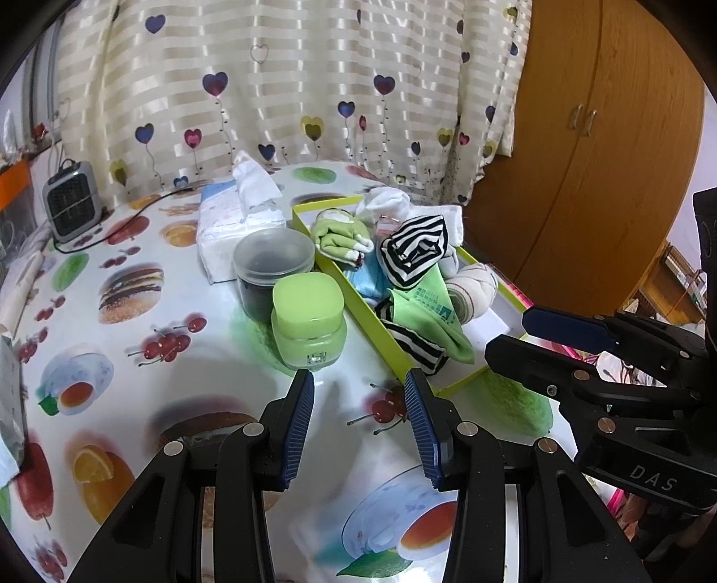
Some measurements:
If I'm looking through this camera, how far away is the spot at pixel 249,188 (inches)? Somewhere near 10.0 inches.
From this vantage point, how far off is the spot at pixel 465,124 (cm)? About 75.7 centimeters.
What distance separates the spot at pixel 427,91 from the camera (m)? Somewhere near 0.651 meters.
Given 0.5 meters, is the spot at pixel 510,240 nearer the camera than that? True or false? false
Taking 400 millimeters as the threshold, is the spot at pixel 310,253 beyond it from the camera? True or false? false
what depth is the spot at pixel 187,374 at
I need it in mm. Looks like 190 millimeters.
